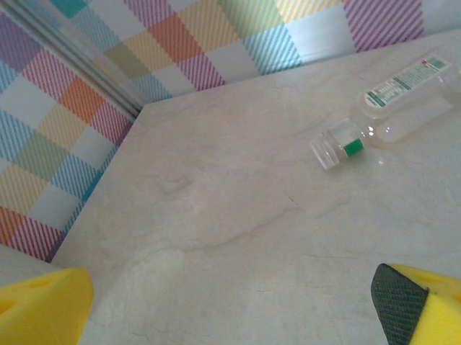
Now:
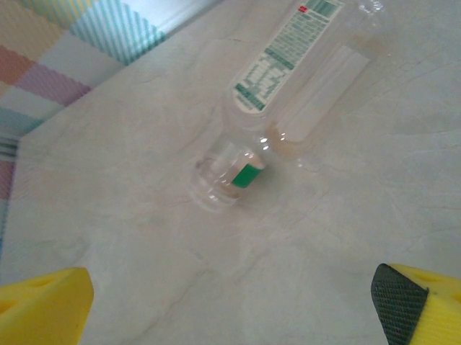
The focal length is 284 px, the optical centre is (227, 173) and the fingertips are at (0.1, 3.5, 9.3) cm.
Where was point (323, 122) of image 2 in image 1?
[411, 134]
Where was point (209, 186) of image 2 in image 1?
[329, 146]
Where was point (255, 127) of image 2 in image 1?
[374, 116]
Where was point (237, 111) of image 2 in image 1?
[365, 104]
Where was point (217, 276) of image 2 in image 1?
[302, 212]
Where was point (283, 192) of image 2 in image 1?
[369, 169]
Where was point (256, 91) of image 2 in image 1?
[381, 97]
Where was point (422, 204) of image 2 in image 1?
out of view
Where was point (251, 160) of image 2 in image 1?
[362, 138]
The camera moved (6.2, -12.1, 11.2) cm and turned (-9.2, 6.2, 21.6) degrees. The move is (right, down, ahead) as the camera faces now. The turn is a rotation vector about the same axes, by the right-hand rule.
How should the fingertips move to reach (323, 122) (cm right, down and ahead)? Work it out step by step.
Same point in image 1: (411, 134)
Lens distortion: small
Corrected for the turn = (411, 134) rotated by (9.2, -6.2, -21.6) degrees = (344, 31)
Disparity in y = 31 - 122 = -91 px
Pixels from centre = 31 - 173 = -142 px
Depth = (focal length * move down - pixels from centre * move ahead) / disparity = (284 * (-12.1) - (-142) * 11.2) / (-91) = (-3436.4 - (-1590.4)) / (-91) = -1846 / (-91) = 20.3 cm
Right of the camera = (x - centre x) * depth / focal length = (323 - 227) * 20.3 / 284 = 6.9 cm
Down from the camera = (y - centre y) * depth / focal length = (122 - 173) * 20.3 / 284 = -3.6 cm
From the fingertips = (right, down, depth) - fingertips = (6.9, -3.6, 20.3) - (0.1, 3.5, 9.3) = (6.8, -7.1, 11.0) cm
Between the fingers? no
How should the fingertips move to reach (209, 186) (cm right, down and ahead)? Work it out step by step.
Same point in image 1: (329, 146)
Lens distortion: small
Corrected for the turn = (329, 146) rotated by (9.2, -6.2, -21.6) degrees = (274, 71)
Disparity in y = 71 - 186 = -115 px
Pixels from centre = 71 - 173 = -102 px
Depth = (focal length * move down - pixels from centre * move ahead) / disparity = (284 * (-12.1) - (-102) * 11.2) / (-115) = (-3436.4 - (-1142.4)) / (-115) = -2294 / (-115) = 19.9 cm
Right of the camera = (x - centre x) * depth / focal length = (209 - 227) * 19.9 / 284 = -1.3 cm
Down from the camera = (y - centre y) * depth / focal length = (186 - 173) * 19.9 / 284 = 0.9 cm
From the fingertips = (right, down, depth) - fingertips = (-1.3, 0.9, 19.9) - (0.1, 3.5, 9.3) = (-1.4, -2.6, 10.6) cm
Between the fingers? no
